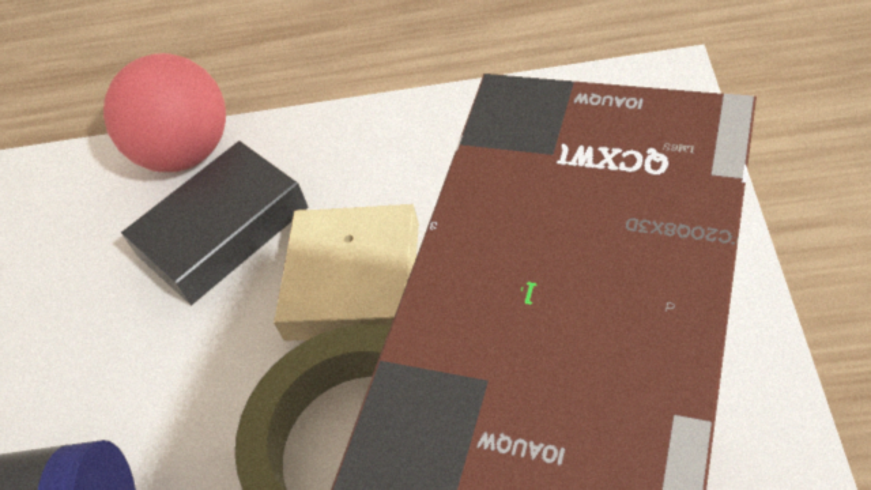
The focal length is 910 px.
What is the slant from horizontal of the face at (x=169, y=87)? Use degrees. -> 34
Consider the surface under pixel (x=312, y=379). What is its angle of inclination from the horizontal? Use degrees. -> 90
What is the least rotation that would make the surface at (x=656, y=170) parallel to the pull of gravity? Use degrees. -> 90
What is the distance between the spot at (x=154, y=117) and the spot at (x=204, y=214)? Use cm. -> 6
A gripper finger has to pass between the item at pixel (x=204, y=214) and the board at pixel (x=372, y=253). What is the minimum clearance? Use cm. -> 1
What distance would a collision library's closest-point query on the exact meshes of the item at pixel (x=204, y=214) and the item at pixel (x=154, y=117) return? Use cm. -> 1
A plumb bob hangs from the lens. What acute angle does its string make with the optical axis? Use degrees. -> 38
